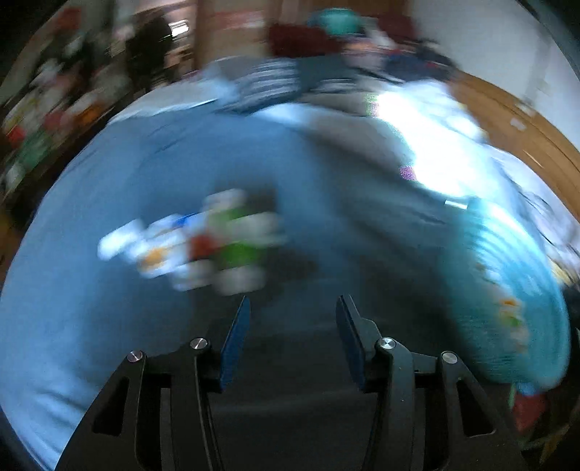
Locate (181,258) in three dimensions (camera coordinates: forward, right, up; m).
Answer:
(0.230, -0.122, -0.015)

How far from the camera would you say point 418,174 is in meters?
0.48

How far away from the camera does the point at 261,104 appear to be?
58.2 cm

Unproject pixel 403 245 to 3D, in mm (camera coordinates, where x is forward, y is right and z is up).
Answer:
(334, 186, 0)

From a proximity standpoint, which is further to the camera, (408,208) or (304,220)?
(408,208)

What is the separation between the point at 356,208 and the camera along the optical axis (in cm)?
37.5

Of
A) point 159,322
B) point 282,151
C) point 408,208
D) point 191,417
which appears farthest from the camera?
point 282,151

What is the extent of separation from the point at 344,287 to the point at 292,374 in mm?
120

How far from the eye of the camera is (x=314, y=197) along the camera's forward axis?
1.221 ft

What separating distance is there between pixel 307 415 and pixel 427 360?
0.14 m

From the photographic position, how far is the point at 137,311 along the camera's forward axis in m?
0.19

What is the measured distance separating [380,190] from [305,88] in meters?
0.45

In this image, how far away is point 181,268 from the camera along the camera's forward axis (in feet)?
0.77

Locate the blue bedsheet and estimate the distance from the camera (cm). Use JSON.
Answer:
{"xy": [193, 157], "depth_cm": 40.7}

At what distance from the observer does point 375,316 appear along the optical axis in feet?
0.78

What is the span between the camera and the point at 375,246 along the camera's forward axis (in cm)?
31.6

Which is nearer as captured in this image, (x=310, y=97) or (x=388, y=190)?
(x=388, y=190)

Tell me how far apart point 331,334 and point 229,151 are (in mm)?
408
